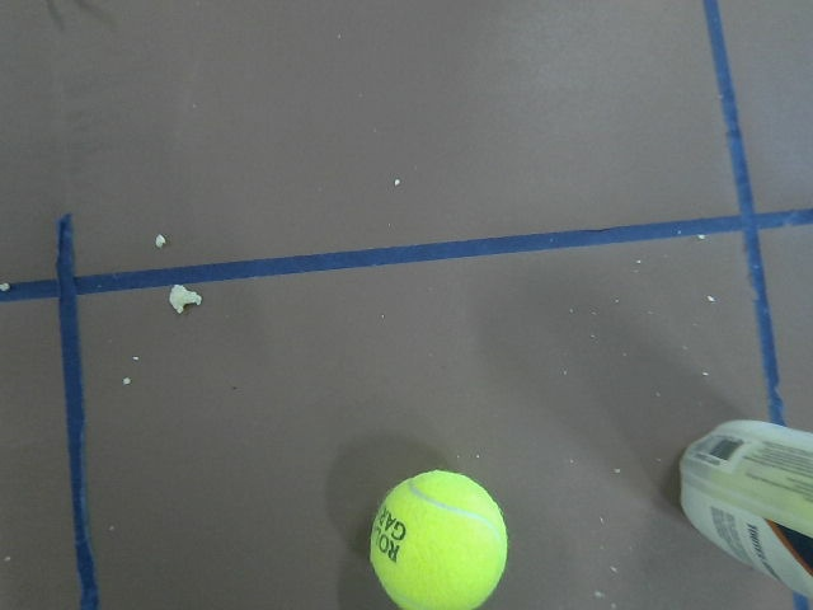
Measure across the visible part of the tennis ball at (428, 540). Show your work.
True span ≈ 6.5 cm
Endpoints: (371, 540), (506, 540)
Apparent span = 506 - 371 = 135 px
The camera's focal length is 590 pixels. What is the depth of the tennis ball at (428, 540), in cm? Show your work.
Distance from the camera = focal length * true span / apparent span = 590 * 6.5 / 135 = 28.4 cm
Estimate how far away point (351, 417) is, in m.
0.330
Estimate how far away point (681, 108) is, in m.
0.360
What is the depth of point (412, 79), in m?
0.344
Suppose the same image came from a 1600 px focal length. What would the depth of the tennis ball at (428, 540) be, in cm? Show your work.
Distance from the camera = focal length * true span / apparent span = 1600 * 6.5 / 135 = 77.0 cm
